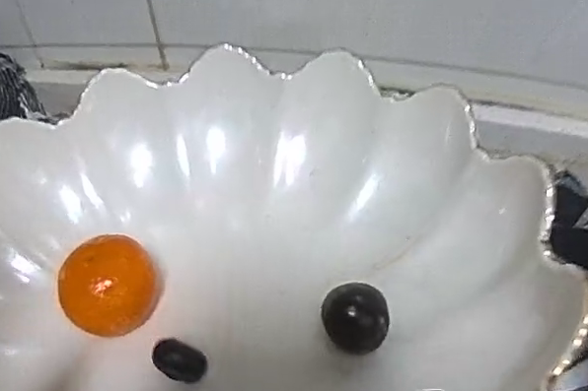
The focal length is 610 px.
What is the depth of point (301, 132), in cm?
30.3
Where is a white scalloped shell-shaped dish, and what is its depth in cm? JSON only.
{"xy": [271, 150], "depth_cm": 30.7}
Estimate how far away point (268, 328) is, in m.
0.259
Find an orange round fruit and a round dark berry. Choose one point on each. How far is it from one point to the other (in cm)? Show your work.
Orange round fruit: at (109, 285), depth: about 24.2 cm
Round dark berry: at (355, 319), depth: about 23.4 cm
Gap across the image: about 10.2 cm
Depth gap = 24.2 - 23.4 = 0.8 cm
Total distance = sqrt(gap across the image^2 + depth gap^2) = sqrt(10.2^2 + 0.8^2) = 10.2 cm
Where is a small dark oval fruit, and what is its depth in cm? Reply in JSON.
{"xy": [180, 358], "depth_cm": 24.1}
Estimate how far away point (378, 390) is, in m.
0.233
